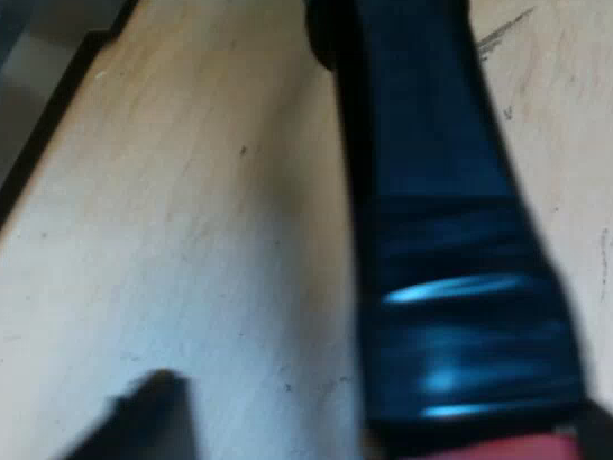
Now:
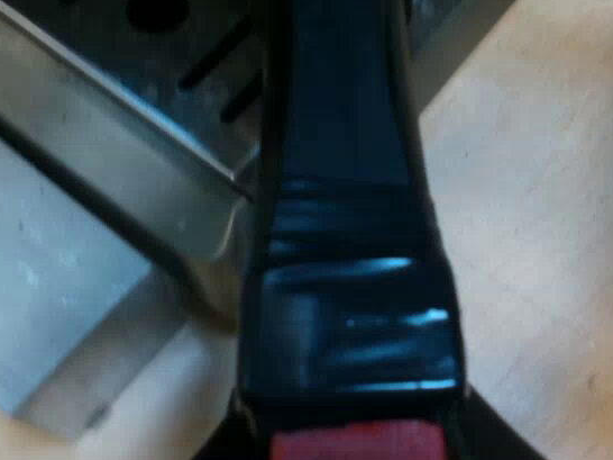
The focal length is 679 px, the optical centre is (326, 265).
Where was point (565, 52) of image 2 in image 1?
[83, 221]
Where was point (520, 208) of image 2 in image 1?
[57, 398]
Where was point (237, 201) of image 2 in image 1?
out of view
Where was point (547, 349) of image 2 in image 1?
out of view
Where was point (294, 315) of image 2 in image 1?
moved
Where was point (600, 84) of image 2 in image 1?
[119, 245]
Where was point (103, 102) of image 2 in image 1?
out of view
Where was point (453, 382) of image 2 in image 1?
on the gripper
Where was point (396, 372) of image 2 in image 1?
on the gripper
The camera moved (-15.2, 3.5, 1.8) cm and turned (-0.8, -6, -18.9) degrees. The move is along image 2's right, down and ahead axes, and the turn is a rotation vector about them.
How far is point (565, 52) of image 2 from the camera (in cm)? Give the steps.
Match in image 1: (83, 221)
Lens distortion: small
With the camera's turn undone = (83, 221) rotated by (0.8, 6, 18.9) degrees = (187, 150)
Shift in x = 187 - 565 = -378 px
Pixels from centre = 187 - 326 = -139 px
Depth = (focal length * move right - pixels from centre * move ahead) / shift = (679 * (-15.2) - (-139) * 1.8) / (-378) = (-10320.8 - (-250.2)) / (-378) = -10070.6 / (-378) = 26.6 cm
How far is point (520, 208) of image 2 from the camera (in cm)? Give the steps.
Match in image 1: (57, 398)
Lens distortion: small
With the camera's turn undone = (57, 398) rotated by (0.8, 6, 18.9) degrees = (110, 304)
Shift in x = 110 - 520 = -410 px
Pixels from centre = 110 - 326 = -216 px
Depth = (focal length * move right - pixels from centre * move ahead) / shift = (679 * (-15.2) - (-216) * 1.8) / (-410) = (-10320.8 - (-388.8)) / (-410) = -9932 / (-410) = 24.2 cm
